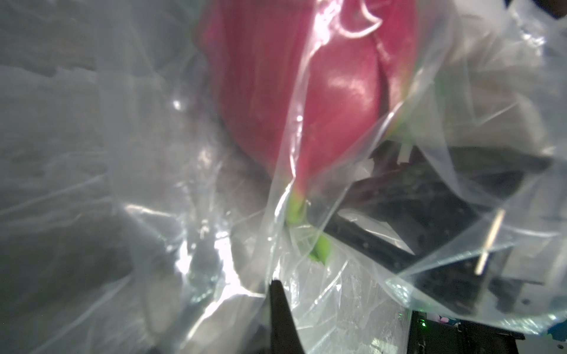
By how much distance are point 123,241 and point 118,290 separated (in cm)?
1.7

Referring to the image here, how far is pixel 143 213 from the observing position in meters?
0.082

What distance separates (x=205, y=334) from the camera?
9.7 centimetres

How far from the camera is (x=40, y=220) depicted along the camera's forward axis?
0.202ft

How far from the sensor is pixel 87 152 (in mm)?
71

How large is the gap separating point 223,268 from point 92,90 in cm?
9.3

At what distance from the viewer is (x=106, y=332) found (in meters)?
0.070

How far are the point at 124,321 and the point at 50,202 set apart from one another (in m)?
0.047

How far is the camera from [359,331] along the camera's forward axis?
219 millimetres

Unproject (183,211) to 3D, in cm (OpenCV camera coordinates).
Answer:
(-4.3, 1.5, 9.4)

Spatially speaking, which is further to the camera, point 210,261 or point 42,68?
point 210,261

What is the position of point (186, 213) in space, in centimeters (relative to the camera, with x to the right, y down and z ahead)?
(-4.2, 1.6, 9.5)

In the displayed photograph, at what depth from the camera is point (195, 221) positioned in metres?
0.098

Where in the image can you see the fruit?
[309, 93]

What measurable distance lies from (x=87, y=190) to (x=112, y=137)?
2.0 cm

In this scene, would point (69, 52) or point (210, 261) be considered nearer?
point (69, 52)

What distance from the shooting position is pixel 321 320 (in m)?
0.167
